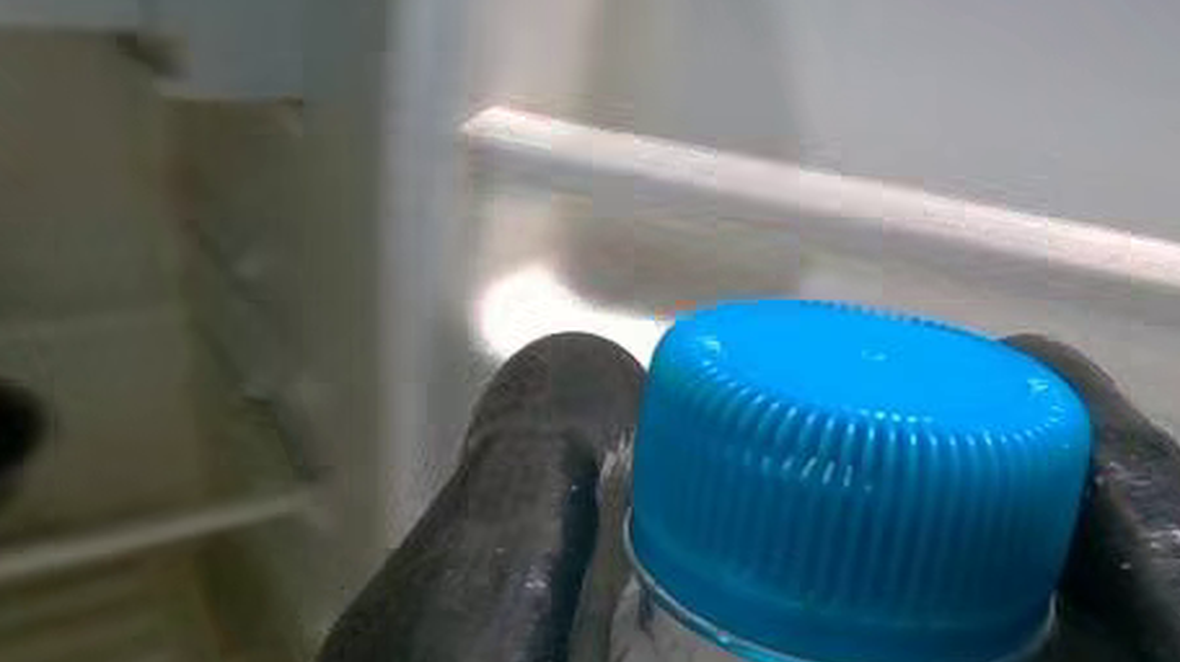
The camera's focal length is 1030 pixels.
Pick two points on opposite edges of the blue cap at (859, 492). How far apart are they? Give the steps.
True span ≈ 2.9 cm
Endpoints: (634, 451), (1069, 532)
Apparent span = sqrt((1069 - 634)^2 + (532 - 451)^2) = 442 px
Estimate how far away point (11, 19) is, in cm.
33.6
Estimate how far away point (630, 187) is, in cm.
20.8
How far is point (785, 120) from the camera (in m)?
0.252
